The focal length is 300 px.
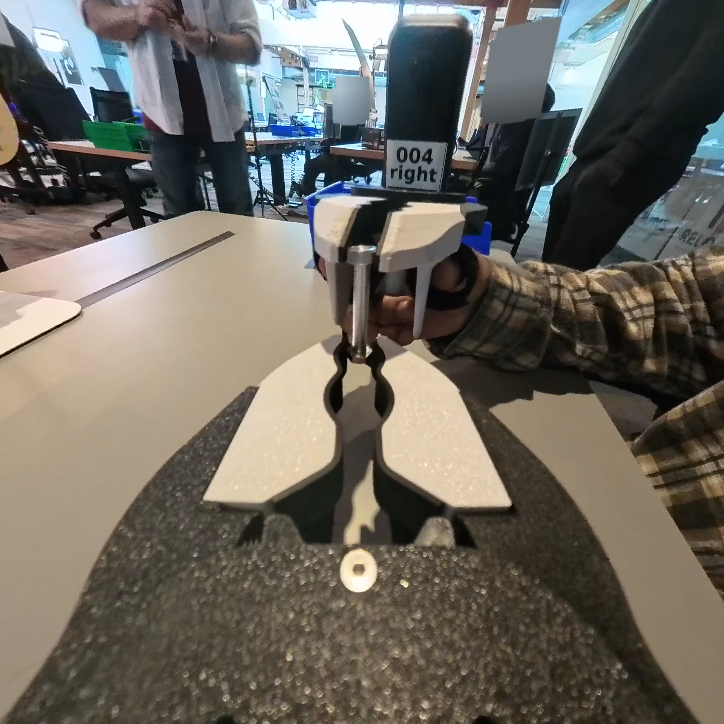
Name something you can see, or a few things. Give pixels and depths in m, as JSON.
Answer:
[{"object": "small steel nut", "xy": [361, 355], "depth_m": 0.124}, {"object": "bolt", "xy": [358, 301], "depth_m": 0.113}]

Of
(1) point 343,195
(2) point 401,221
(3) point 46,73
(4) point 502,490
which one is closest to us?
(4) point 502,490

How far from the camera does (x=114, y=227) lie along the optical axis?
285.7 cm

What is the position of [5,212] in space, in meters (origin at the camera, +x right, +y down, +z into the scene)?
(-3.484, -1.463, 2.965)

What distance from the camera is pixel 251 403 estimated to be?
88 mm

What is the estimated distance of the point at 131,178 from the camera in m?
2.276

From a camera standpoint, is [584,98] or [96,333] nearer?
[96,333]

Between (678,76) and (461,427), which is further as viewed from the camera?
(678,76)

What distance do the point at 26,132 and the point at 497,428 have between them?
16.539ft

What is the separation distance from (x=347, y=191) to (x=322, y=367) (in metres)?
0.622

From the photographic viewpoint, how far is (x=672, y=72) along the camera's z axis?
76.0 cm

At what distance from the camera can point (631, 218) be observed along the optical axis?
35.46 inches

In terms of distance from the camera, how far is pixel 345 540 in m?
0.181

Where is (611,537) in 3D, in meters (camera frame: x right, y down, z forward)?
(0.158, 0.112, 0.193)

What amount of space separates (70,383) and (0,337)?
12.0 cm

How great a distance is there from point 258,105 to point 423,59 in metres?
6.420

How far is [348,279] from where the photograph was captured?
15.7 cm

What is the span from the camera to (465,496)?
0.065 meters
